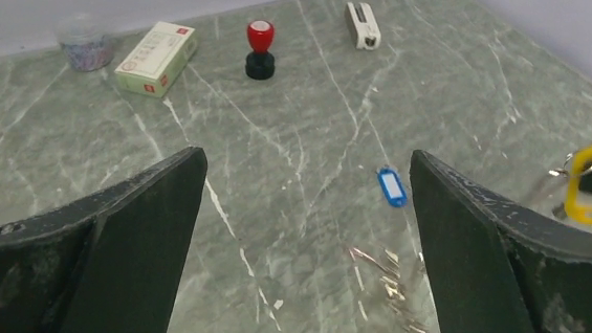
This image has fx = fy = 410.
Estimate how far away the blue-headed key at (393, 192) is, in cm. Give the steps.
Actual span ≈ 4.7 cm
Endpoints: (384, 168), (400, 207)
Apparent span = √((400 − 384)² + (207 − 168)²) = 42 px
Depth = focal length × actual span ÷ apparent span = 410 × 4.7 ÷ 42 = 45.9 cm
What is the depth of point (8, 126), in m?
0.456
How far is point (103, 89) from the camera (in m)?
0.513
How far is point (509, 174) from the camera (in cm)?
48.9
